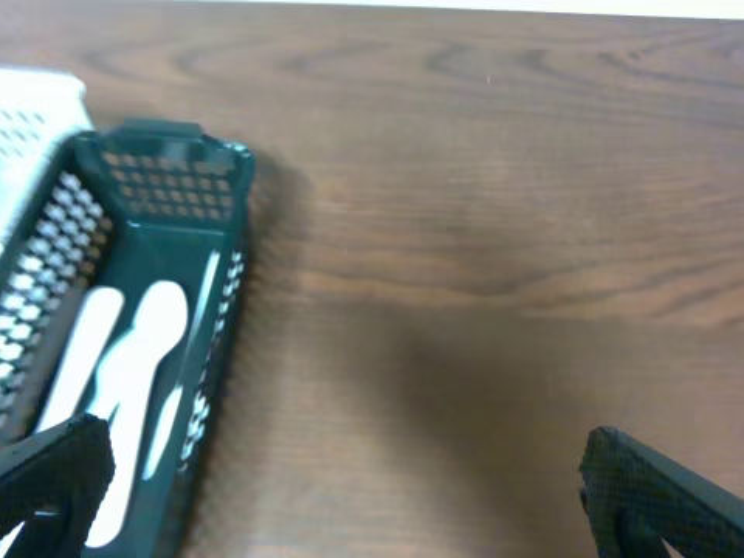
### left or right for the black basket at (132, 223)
Going by the photo, left.

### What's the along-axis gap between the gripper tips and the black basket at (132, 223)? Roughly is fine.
29 centimeters forward.

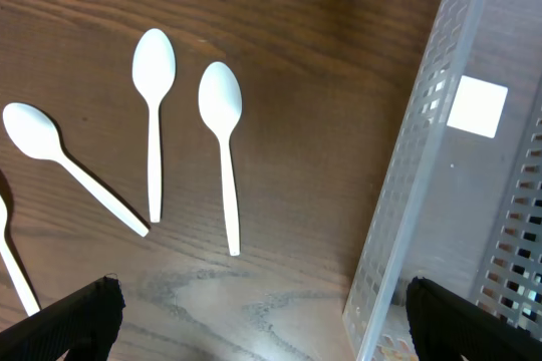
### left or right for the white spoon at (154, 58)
Going by the photo, left.

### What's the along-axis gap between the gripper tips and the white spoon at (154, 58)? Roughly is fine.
23 centimeters forward.

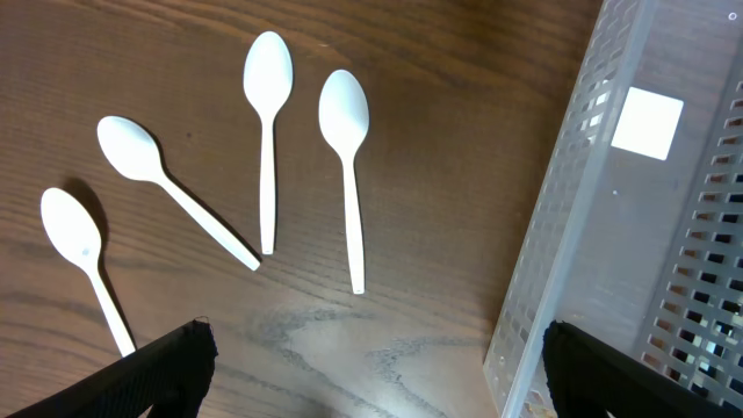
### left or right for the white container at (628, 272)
Going by the photo, right.

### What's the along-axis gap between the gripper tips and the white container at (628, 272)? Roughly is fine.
16 centimeters forward.

